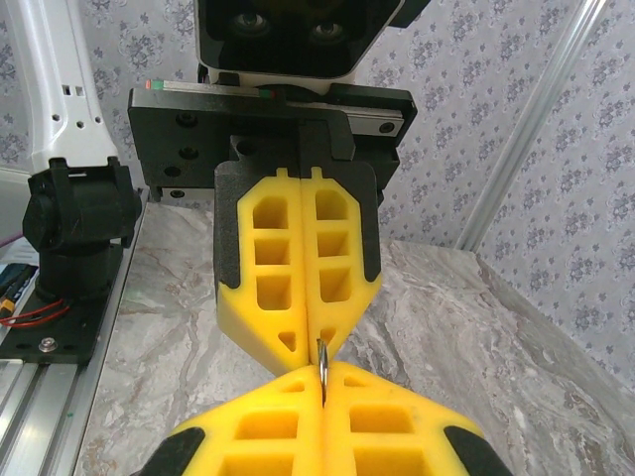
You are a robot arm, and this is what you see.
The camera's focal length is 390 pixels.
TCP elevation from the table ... 234 millimetres
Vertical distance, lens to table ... 304 millimetres
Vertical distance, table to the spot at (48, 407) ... 0 millimetres
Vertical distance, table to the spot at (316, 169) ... 270 millimetres
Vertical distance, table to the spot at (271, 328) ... 233 millimetres
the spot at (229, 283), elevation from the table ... 240 millimetres
